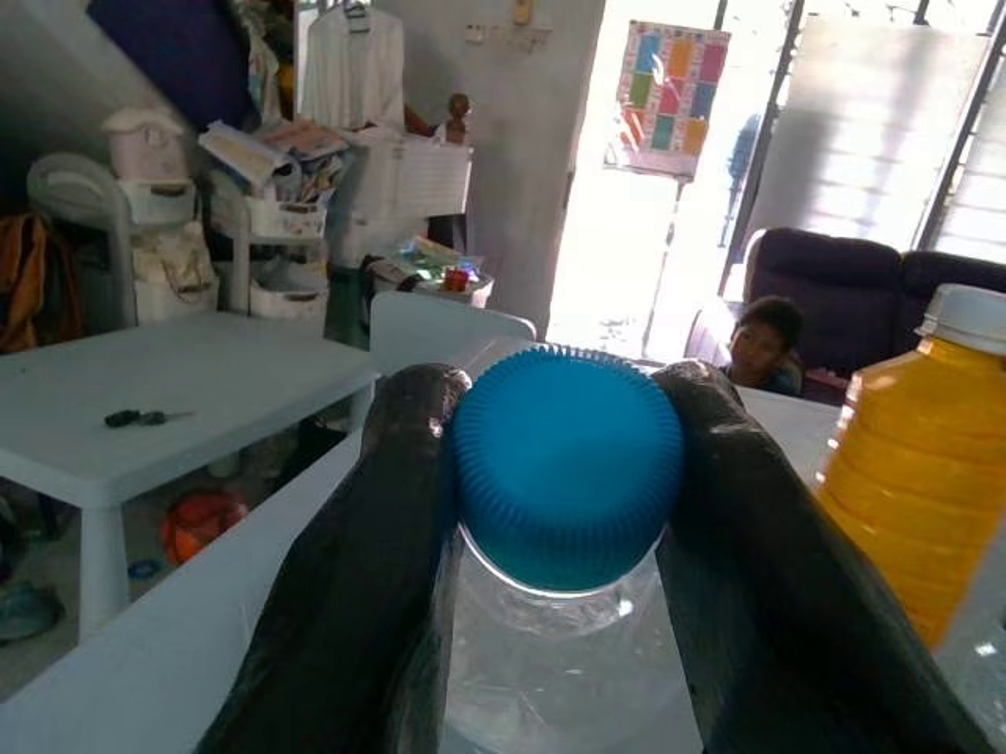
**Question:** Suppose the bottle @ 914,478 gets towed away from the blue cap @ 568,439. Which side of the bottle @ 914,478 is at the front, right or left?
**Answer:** Right.

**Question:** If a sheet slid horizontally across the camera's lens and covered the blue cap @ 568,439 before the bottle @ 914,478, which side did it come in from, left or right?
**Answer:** Left.

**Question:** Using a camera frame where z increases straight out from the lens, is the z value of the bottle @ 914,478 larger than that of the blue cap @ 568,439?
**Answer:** Yes.

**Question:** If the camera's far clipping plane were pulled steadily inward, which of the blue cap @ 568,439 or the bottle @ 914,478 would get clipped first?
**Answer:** The bottle.

